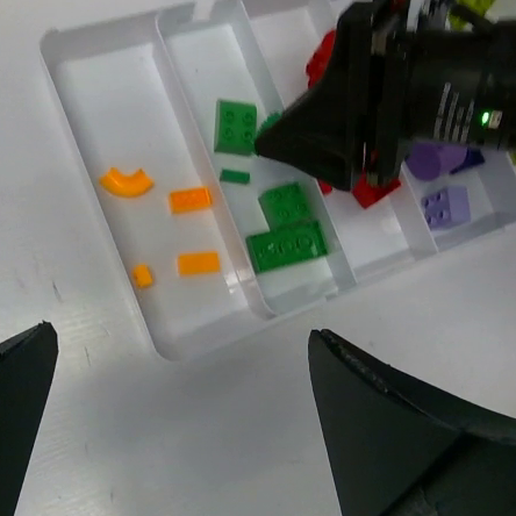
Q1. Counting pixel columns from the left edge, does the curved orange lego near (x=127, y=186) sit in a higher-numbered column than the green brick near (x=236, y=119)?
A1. no

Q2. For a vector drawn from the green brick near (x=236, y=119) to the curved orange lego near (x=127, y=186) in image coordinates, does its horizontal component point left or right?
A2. left

